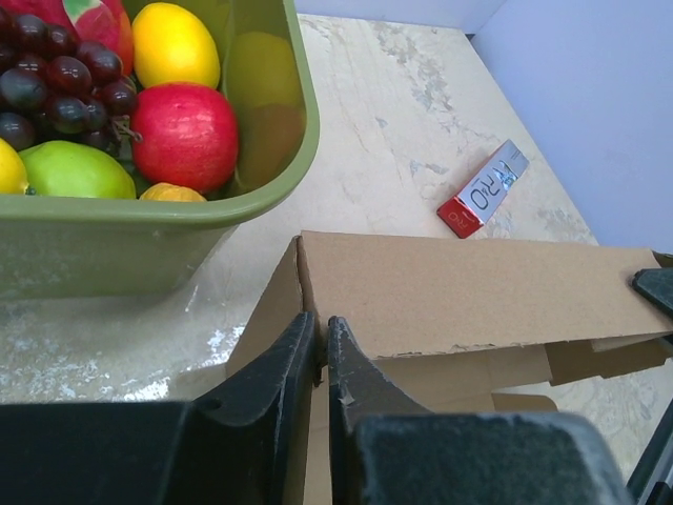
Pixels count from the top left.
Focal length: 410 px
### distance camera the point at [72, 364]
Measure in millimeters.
262 millimeters.

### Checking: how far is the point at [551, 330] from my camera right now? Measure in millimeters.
193 millimeters.

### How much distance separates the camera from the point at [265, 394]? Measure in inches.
3.1 inches.

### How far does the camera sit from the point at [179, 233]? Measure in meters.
0.186 meters.

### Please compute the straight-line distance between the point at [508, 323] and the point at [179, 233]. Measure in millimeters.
155 millimeters.

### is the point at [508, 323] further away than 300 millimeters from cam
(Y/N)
N.

